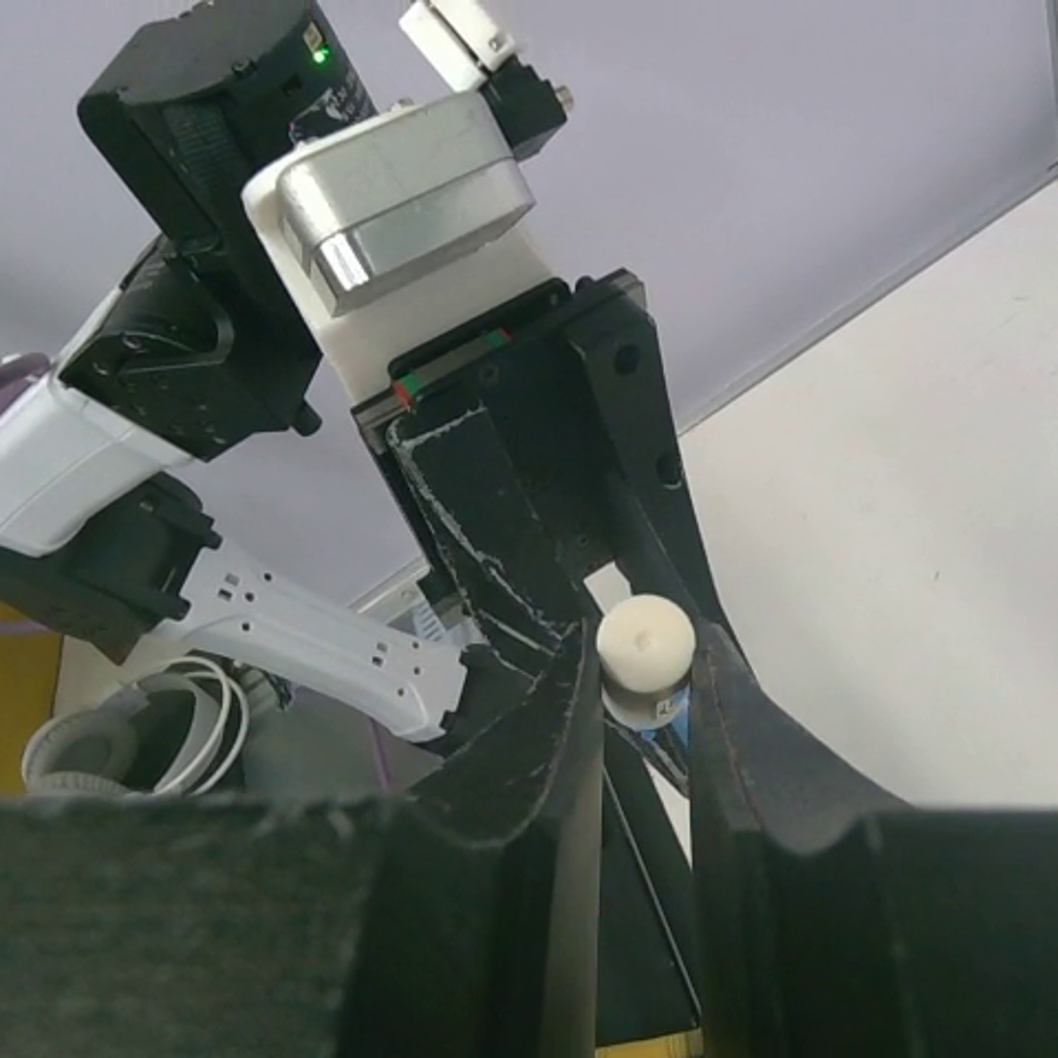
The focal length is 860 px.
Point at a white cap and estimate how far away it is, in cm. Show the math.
Pixel: (646, 633)
Edge pixels: (631, 598), (662, 690)
Apparent size = sqrt((662 - 631)^2 + (690 - 598)^2) = 97 px
Physical size: about 1.5 cm
Depth = focal length * physical size / apparent size = 860 * 1.5 / 97 = 13.3 cm
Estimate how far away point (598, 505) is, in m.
0.247
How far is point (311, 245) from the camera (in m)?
0.150
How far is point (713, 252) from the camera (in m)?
0.832
